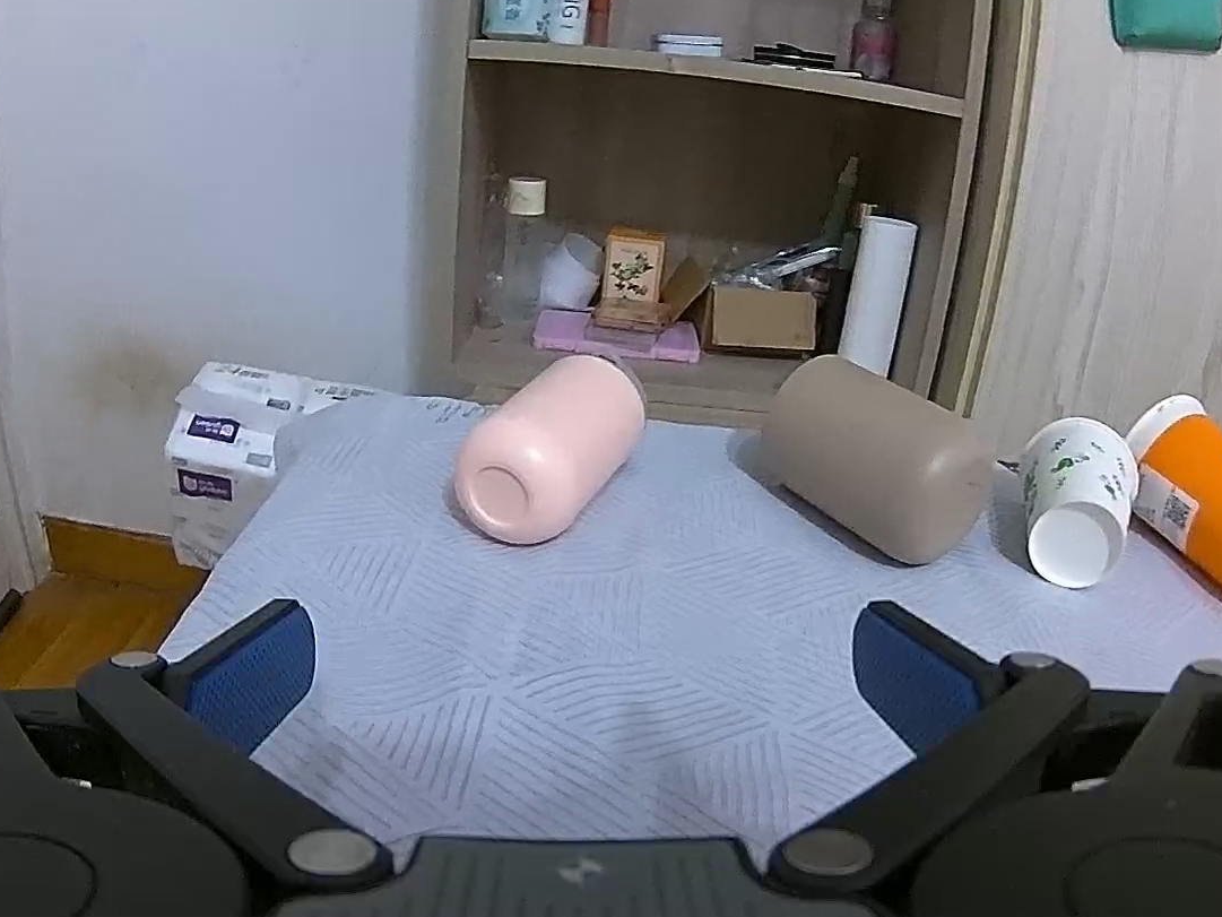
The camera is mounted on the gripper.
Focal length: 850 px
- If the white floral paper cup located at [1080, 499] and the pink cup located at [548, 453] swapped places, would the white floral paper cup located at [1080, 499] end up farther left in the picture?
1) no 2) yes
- 2
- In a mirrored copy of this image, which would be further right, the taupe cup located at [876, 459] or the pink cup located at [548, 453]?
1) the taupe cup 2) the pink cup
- 2
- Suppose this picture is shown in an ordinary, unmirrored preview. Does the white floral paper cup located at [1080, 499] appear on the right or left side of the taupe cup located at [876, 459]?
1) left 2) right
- 2
